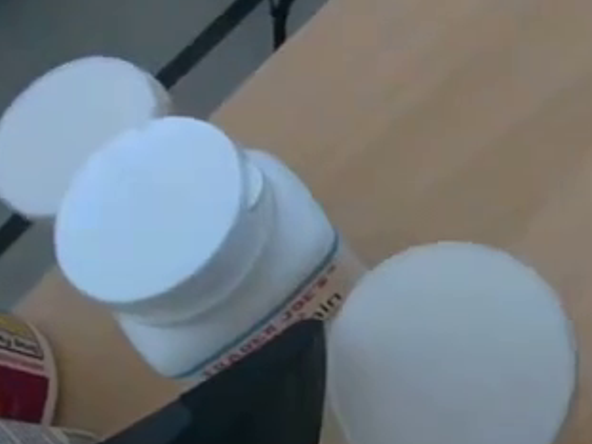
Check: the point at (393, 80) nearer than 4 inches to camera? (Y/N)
N.
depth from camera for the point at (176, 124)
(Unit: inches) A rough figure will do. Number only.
5
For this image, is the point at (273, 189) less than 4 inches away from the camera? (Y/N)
N.
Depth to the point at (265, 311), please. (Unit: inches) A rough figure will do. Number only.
5
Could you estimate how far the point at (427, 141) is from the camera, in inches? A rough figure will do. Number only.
8
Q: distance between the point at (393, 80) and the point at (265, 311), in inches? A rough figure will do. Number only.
5
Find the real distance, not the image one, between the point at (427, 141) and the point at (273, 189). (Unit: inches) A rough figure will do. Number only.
4
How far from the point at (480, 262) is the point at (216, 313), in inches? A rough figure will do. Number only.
2
